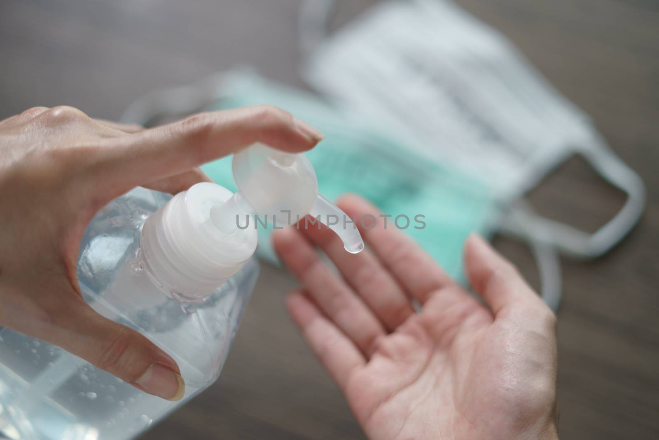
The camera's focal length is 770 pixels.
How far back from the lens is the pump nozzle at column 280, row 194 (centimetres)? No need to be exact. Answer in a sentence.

In this image, the depth of the pump nozzle at column 280, row 194 is roughly 23 cm.

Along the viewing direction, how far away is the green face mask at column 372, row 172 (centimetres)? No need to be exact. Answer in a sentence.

Along the camera's viewing axis, the green face mask at column 372, row 172 is 44 cm out.

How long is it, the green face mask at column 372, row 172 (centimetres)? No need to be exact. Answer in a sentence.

A ruler laid along the green face mask at column 372, row 172 would read about 17 cm.

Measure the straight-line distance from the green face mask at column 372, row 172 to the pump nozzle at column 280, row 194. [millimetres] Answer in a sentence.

The distance separating the green face mask at column 372, row 172 and the pump nozzle at column 280, row 194 is roughly 218 mm.

